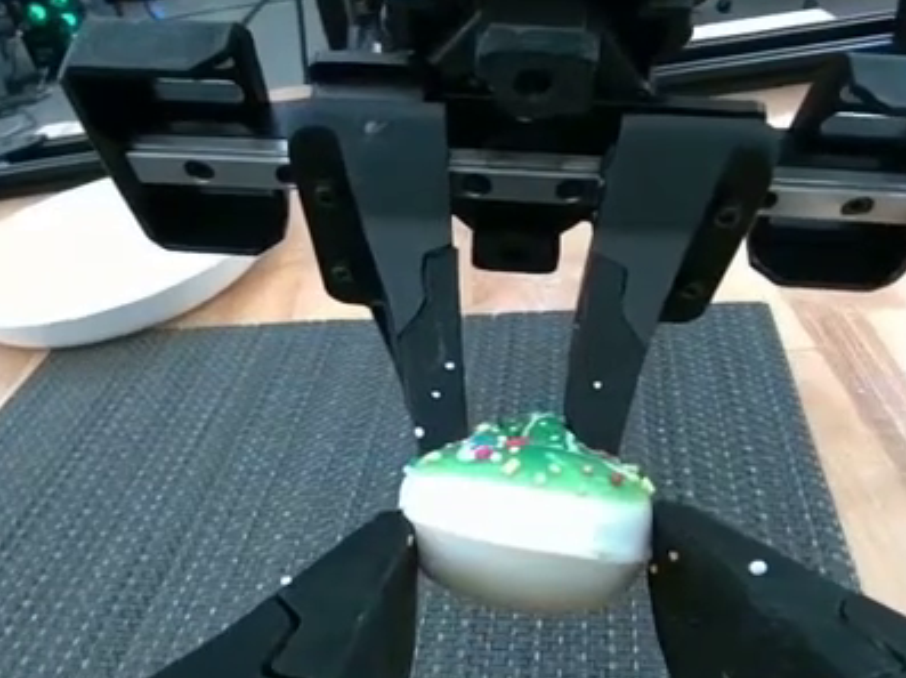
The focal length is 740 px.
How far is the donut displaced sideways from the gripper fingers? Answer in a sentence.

The arm's lateral step to align the jaws with the donut is 0.1 cm to the left.

